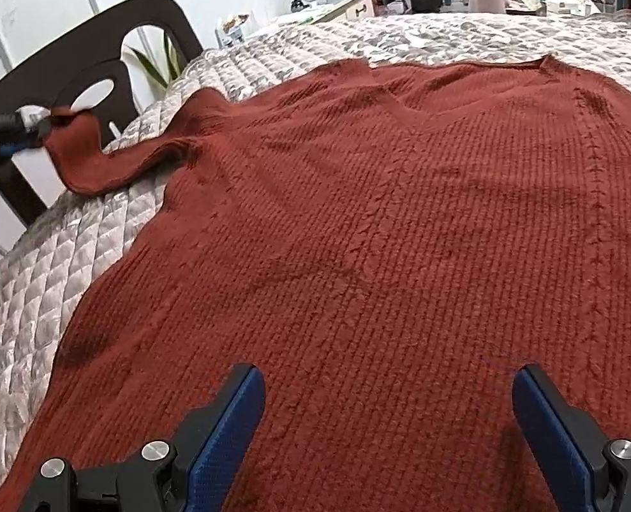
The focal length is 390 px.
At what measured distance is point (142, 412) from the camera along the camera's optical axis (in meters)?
0.15

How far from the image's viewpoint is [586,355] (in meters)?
0.11

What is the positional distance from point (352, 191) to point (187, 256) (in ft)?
0.33

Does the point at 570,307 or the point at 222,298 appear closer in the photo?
the point at 570,307

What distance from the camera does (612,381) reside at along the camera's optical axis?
0.10m

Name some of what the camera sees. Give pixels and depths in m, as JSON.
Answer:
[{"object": "glossy dark chair", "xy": [89, 51], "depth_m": 0.452}, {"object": "sweater", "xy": [421, 236], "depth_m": 0.176}]

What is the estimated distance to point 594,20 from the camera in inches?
14.96

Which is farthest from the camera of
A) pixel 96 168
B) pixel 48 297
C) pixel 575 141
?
pixel 96 168

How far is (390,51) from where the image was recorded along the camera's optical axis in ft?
1.29

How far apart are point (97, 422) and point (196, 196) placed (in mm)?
159

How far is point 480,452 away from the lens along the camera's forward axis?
0.10 metres

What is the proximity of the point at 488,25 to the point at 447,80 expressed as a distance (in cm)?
22.1

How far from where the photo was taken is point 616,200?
15.2 centimetres

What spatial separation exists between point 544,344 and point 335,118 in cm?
22.1

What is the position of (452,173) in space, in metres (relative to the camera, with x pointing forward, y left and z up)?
(0.202, -0.073, 0.046)

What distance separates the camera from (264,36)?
2.012 ft

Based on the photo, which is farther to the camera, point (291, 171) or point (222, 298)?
point (291, 171)

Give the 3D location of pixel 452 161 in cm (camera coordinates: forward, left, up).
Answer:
(20.8, -7.6, 5.4)
